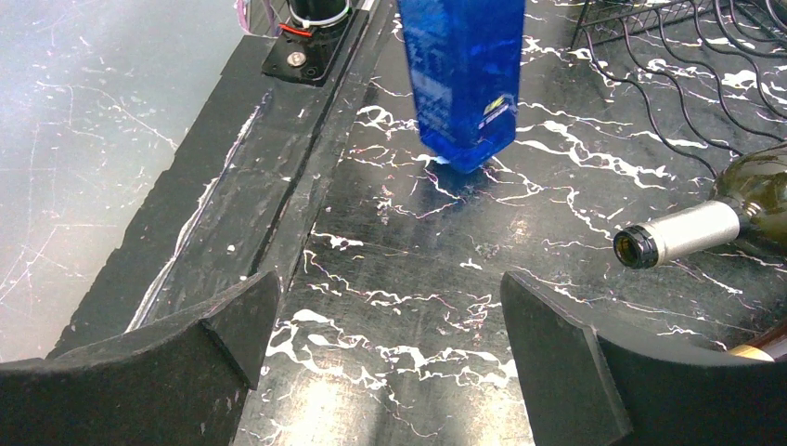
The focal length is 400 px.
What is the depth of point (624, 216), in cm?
32.4
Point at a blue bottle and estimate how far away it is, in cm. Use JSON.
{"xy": [463, 32], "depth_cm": 23.6}
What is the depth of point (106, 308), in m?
0.308
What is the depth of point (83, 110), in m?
0.411
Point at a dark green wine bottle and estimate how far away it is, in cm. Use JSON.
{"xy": [741, 216], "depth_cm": 25.2}
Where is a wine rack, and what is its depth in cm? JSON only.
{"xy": [712, 36], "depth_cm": 41.2}
